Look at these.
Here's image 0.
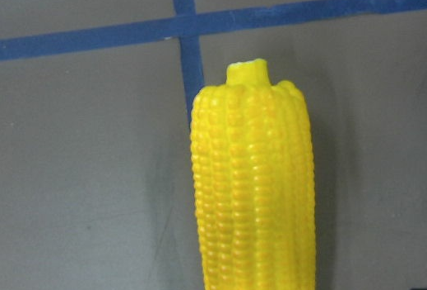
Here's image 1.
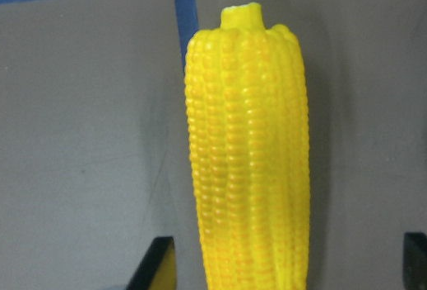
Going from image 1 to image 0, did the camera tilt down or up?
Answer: Up
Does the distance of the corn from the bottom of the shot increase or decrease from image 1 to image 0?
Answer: Decrease
